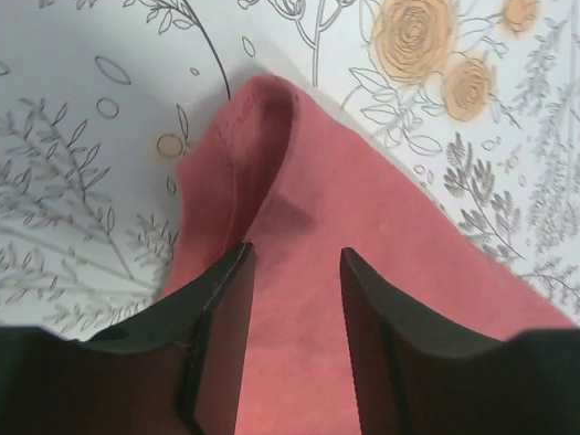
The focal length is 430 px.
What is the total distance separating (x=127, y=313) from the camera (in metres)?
0.164

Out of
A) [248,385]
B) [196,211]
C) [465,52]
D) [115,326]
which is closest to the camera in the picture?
[115,326]

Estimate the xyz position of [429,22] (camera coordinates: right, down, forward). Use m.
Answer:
(0.054, -0.076, 0.164)

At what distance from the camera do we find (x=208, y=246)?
0.160 m

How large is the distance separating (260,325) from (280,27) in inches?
4.66

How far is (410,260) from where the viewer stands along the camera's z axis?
0.682 ft

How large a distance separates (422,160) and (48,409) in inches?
7.08

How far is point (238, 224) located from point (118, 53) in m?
0.069

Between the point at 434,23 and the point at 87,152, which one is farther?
the point at 434,23

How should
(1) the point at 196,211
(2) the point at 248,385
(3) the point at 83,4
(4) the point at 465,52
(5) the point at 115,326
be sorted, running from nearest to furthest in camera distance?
(5) the point at 115,326 < (3) the point at 83,4 < (1) the point at 196,211 < (4) the point at 465,52 < (2) the point at 248,385

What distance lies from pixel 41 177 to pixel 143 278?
50 mm

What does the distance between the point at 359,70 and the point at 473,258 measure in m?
0.129

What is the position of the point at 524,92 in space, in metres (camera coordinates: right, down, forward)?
(0.112, -0.060, 0.202)

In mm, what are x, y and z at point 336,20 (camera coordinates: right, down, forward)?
(16, -69, 149)

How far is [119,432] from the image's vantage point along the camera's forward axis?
0.171 ft

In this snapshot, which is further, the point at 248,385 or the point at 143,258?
the point at 248,385

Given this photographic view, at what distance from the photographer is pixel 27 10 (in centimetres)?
11.3

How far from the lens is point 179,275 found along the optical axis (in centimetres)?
16.1

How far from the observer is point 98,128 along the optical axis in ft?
0.436

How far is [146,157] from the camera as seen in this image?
143mm

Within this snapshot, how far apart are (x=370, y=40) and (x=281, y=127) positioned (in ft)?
0.156

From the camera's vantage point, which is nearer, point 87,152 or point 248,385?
point 87,152

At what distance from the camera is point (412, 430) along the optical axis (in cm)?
6.3
